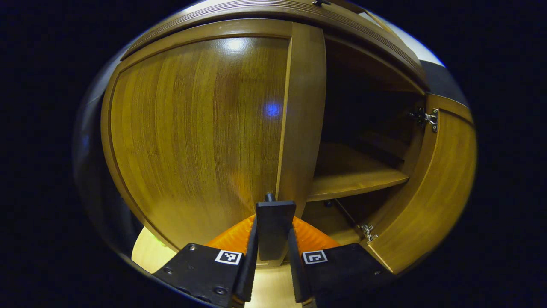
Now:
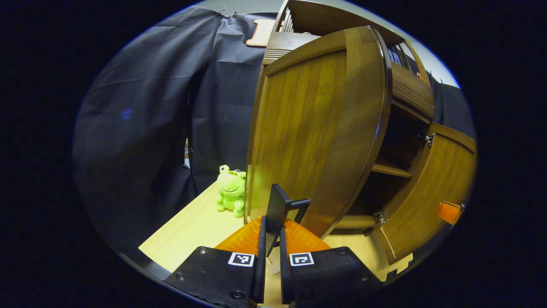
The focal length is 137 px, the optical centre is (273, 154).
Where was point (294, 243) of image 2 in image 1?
on the gripper
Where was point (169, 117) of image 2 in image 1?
out of view
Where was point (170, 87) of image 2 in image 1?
out of view
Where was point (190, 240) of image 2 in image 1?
out of view
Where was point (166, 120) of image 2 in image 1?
out of view
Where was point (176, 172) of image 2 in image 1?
[116, 204]
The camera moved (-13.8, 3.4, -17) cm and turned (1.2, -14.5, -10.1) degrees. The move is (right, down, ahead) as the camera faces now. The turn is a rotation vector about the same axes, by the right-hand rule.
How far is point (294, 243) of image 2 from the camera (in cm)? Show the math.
Match in image 1: it moves with the camera, so can't triangulate
Depth by eye: about 8.1 cm
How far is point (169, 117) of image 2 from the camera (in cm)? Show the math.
Match in image 1: out of view, so can't triangulate
Depth by eye: about 39.6 cm
